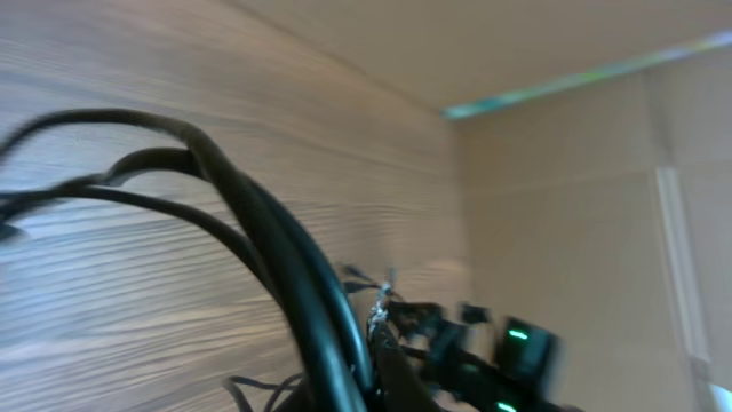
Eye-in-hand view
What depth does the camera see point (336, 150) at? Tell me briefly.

The camera is separated from point (336, 150) by 24.0 inches.

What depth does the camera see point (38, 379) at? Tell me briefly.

The camera is separated from point (38, 379) by 11.0 inches.

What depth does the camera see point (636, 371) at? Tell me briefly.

The camera is separated from point (636, 371) by 30.1 inches.

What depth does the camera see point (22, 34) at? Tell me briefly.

The camera is separated from point (22, 34) by 11.9 inches.

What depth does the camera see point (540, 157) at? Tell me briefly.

The camera is separated from point (540, 157) by 35.3 inches.

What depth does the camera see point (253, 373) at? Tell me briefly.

The camera is separated from point (253, 373) by 16.8 inches.

